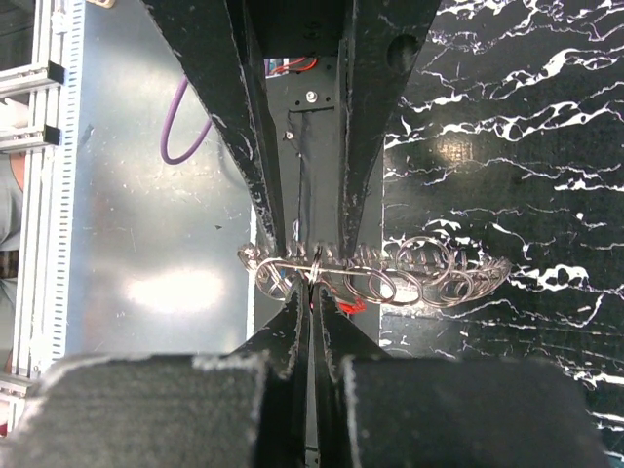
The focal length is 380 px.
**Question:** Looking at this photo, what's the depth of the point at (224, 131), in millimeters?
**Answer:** 109 millimeters

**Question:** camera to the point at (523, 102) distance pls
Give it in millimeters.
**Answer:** 396 millimeters

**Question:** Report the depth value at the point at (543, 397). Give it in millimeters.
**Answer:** 32 millimeters

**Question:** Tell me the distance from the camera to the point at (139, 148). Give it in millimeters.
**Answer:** 581 millimeters

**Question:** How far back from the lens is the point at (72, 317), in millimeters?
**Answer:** 612 millimeters

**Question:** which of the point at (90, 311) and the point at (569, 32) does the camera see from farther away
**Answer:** the point at (90, 311)

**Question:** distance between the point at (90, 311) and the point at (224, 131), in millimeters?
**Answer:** 609 millimeters

